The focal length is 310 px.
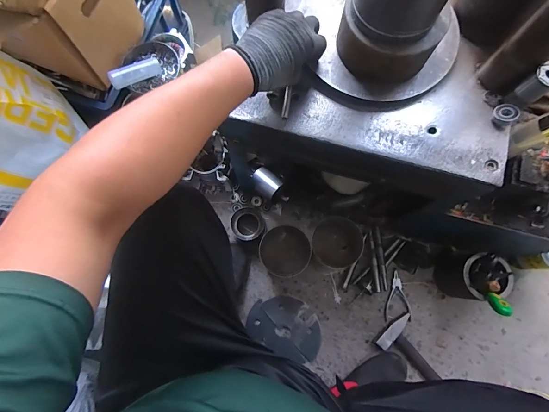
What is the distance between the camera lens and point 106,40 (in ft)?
2.069

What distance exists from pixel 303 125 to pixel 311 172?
0.323 m

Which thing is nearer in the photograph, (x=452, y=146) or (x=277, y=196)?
(x=452, y=146)

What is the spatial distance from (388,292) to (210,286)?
58.7cm

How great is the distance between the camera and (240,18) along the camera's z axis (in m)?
0.547

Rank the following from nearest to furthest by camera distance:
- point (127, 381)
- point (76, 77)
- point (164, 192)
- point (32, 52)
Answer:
1. point (164, 192)
2. point (127, 381)
3. point (32, 52)
4. point (76, 77)

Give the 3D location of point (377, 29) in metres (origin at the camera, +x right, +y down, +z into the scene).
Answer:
(0.139, -0.238, 0.424)

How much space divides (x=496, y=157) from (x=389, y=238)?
423mm

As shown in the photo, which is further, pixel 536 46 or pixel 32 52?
pixel 32 52

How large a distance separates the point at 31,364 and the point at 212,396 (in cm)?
20.2

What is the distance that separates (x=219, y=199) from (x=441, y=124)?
624 mm

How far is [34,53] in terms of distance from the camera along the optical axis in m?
0.560

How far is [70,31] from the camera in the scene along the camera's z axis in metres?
0.546

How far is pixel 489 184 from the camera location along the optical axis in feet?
1.580

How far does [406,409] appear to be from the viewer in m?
0.455

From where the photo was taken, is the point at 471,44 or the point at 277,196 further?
the point at 277,196

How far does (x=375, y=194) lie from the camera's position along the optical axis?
78.5 centimetres

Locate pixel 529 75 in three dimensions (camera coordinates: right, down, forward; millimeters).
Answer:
(372, -190, 460)

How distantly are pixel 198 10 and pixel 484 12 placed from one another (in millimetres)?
891

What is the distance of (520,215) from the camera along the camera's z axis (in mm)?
664

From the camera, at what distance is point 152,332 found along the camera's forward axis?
427mm

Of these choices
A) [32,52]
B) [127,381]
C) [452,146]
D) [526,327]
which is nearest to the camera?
[127,381]

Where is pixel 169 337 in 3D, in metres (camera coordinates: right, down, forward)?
(-0.143, 0.180, 0.430)
